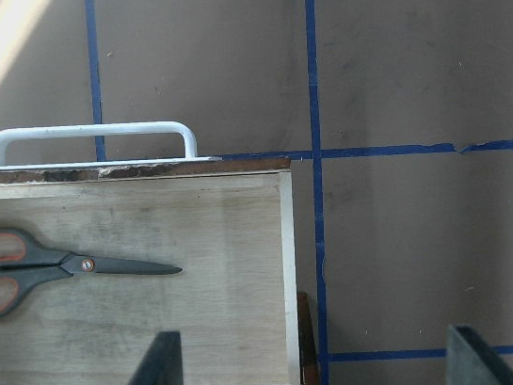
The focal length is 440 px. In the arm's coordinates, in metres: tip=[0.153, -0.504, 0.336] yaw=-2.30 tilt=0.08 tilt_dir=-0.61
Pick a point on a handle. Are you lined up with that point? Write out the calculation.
Handle: at (4, 138)
Spot straight below the gripper: (298, 247)
Offset right in the image: about -0.232 m
Offset up in the image: about 0.090 m
Image right, in the arm's axes = (cos(yaw), sin(yaw)) = (cos(-2.30), sin(-2.30)) = (-0.666, -0.746)
Image up, in the arm's axes = (-sin(yaw), cos(yaw)) = (0.746, -0.666)
Move = offset right * image right + offset up * image up = -0.232 * (-0.666, -0.746) + 0.090 * (0.746, -0.666) = (0.222, 0.113) m
New position = tip + move = (0.153, -0.504) + (0.222, 0.113) = (0.375, -0.391) m
Distance to move = sqrt(0.222^2 + 0.113^2) = 0.249 m
Lined up (within 0.02 m)? 0.249 >= 0.02, so no
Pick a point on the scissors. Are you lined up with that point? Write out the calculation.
Scissors: at (18, 264)
Spot straight below the gripper: (298, 247)
Offset right in the image: about -0.242 m
Offset up in the image: about -0.015 m
Image right, in the arm's axes = (cos(yaw), sin(yaw)) = (cos(-2.30), sin(-2.30)) = (-0.666, -0.746)
Image up, in the arm's axes = (-sin(yaw), cos(yaw)) = (0.746, -0.666)
Move = offset right * image right + offset up * image up = -0.242 * (-0.666, -0.746) + (-0.015) * (0.746, -0.666) = (0.150, 0.191) m
New position = tip + move = (0.153, -0.504) + (0.150, 0.191) = (0.303, -0.313) m
Distance to move = sqrt(0.150^2 + 0.191^2) = 0.243 m
Lined up (within 0.02 m)? 0.243 >= 0.02, so no
